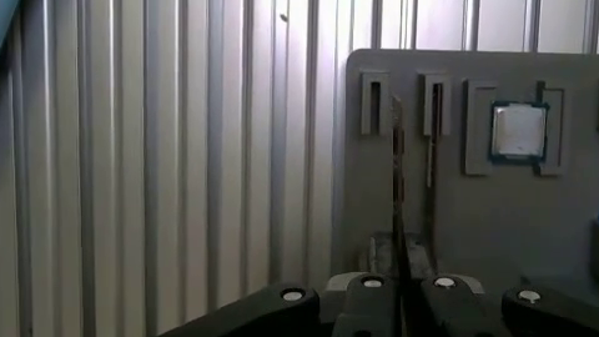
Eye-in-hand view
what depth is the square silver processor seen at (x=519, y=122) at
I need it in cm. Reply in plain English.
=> 29.5 cm or so.
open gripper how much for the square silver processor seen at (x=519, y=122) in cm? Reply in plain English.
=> That'd be about 3.3 cm.
